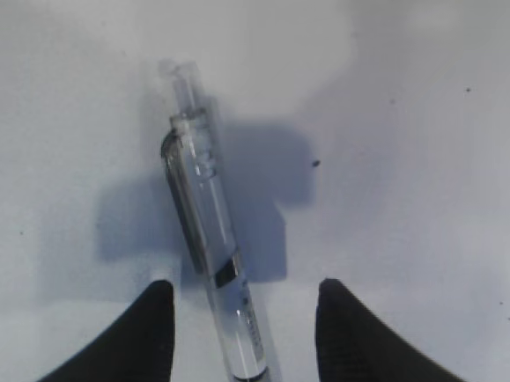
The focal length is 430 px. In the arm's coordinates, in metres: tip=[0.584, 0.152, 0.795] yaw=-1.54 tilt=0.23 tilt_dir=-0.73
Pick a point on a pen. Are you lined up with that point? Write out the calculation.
Pen: pixel (212, 247)
Spot straight below the gripper: (241, 295)
Gap right in the image ~ -0.009 m
Gap up in the image ~ 0.015 m
Image right, in the arm's axes = (cos(yaw), sin(yaw)) = (cos(-1.54), sin(-1.54)) = (0.031, -1.000)
Image up, in the arm's axes = (-sin(yaw), cos(yaw)) = (1.000, 0.031)
Move = gap right * image right + gap up * image up = -0.009 * (0.031, -1.000) + 0.015 * (1.000, 0.031) = (0.015, 0.009) m
New position = tip + move = (0.584, 0.152) + (0.015, 0.009) = (0.599, 0.161) m
Distance to move = sqrt(0.015**2 + 0.009**2) = 0.017 m
Lined up (within 0.02 m)? 0.017 < 0.02, so yes
